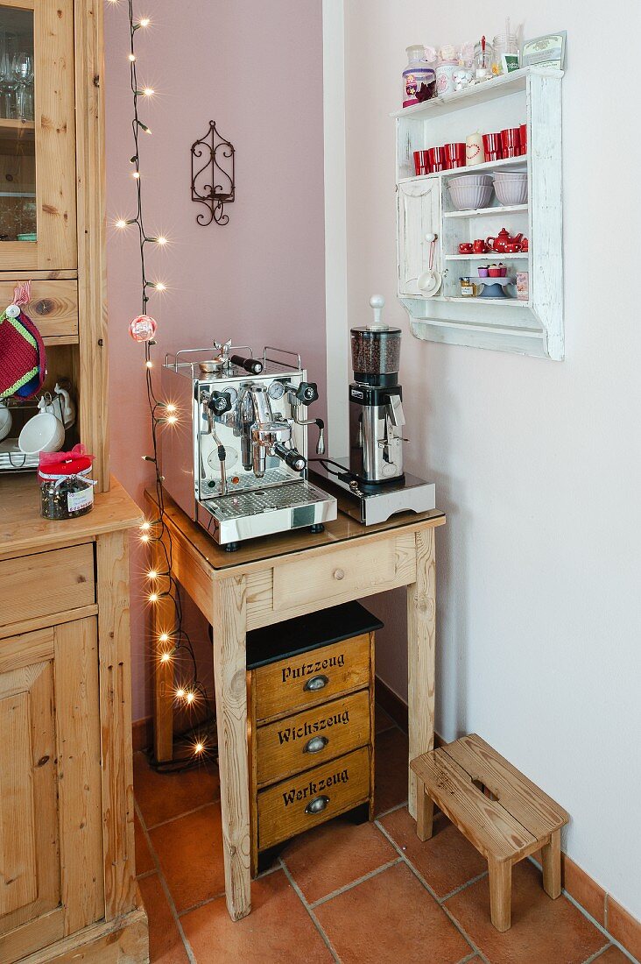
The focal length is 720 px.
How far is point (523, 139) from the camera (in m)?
1.55
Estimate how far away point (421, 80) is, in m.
1.79
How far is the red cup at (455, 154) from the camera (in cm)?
173.7
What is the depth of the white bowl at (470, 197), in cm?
171.4
